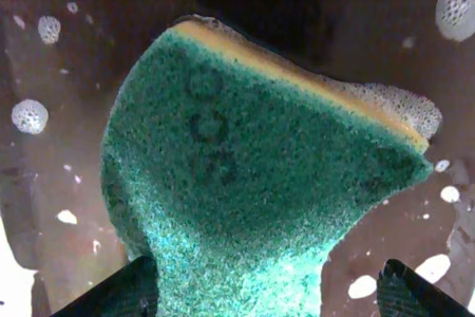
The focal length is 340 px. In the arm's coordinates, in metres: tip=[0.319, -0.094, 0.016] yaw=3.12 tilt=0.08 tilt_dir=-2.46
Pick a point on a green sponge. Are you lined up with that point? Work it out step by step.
Green sponge: pixel (252, 160)
Going straight down, the gripper lands at: (265, 276)
Offset right in the picture: about -0.003 m
Offset up in the picture: about 0.038 m
Picture right, in the arm's axes = (cos(yaw), sin(yaw)) = (cos(3.12), sin(3.12)) = (-1.000, 0.022)
Picture up, in the arm's axes = (-sin(yaw), cos(yaw)) = (-0.022, -1.000)
Move = offset right * picture right + offset up * picture up = -0.003 * (-1.000, 0.022) + 0.038 * (-0.022, -1.000) = (0.002, -0.038) m
New position = tip + move = (0.319, -0.094) + (0.002, -0.038) = (0.321, -0.132) m
Length of the move = sqrt(0.002^2 + (-0.038)^2) = 0.038 m
Lined up (within 0.02 m)? 0.038 >= 0.02, so no
